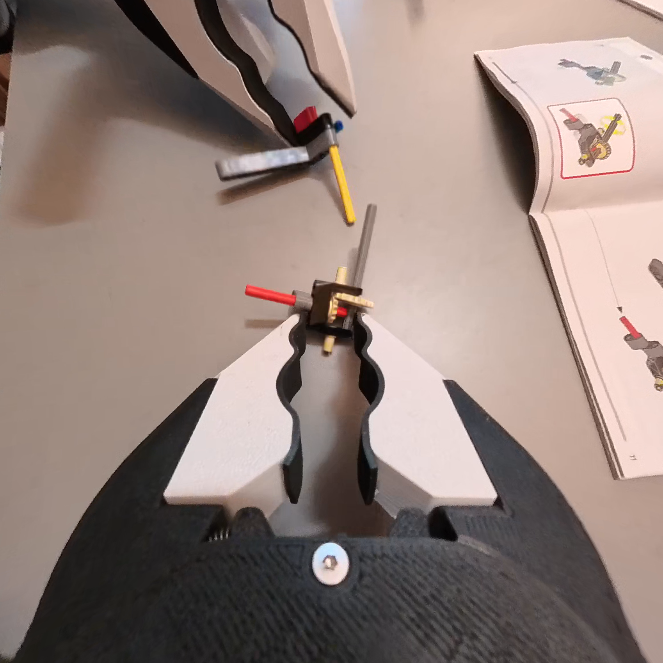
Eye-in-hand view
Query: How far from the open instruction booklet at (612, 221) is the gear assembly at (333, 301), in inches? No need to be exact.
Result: ~6 inches.
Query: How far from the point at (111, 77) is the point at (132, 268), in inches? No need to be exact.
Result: ~6 inches.
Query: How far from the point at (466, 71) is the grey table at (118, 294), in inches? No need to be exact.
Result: ~10 inches.
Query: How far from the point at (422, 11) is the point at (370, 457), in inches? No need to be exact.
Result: ~12 inches.
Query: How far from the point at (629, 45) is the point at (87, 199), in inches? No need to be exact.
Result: ~14 inches.
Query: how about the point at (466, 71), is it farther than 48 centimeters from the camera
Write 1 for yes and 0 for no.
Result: 0
